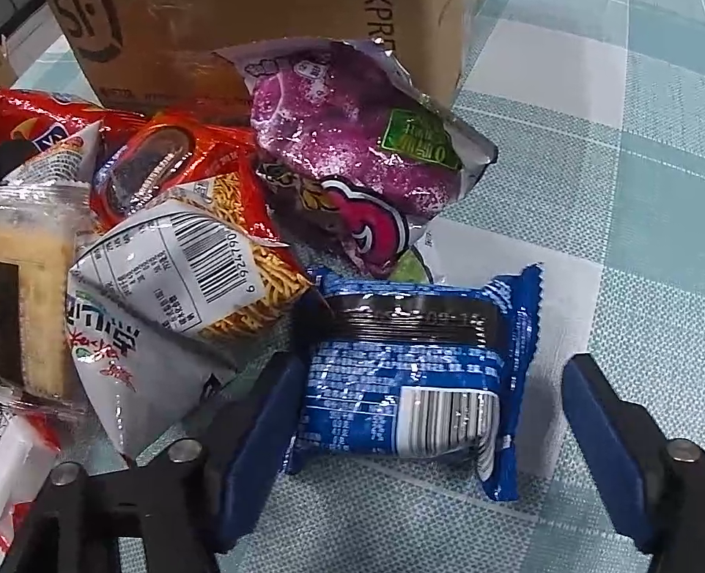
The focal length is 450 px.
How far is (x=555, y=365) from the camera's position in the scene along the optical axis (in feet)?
0.47

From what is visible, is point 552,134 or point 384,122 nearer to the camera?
point 384,122

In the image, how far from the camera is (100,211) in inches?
7.10

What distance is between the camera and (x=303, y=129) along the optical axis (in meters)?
0.13

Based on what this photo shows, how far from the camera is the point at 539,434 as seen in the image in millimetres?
134

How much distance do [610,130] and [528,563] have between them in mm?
192

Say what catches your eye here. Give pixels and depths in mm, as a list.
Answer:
- blue foil snack packet (423,376): 117 mm

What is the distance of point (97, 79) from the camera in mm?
215

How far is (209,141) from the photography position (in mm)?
187

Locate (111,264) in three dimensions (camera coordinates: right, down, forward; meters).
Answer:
(-0.071, -0.005, 0.118)

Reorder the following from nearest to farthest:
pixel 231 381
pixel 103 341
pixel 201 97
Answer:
pixel 103 341, pixel 231 381, pixel 201 97

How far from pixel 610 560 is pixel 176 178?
0.22m

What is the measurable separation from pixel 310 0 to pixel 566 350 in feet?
0.49

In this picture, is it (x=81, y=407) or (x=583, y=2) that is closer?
(x=81, y=407)

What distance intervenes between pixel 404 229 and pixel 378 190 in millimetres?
15

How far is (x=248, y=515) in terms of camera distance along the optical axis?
0.08 meters

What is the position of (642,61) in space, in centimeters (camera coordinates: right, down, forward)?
(16.8, -13.4, 20.2)

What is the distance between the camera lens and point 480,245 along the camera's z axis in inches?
6.64
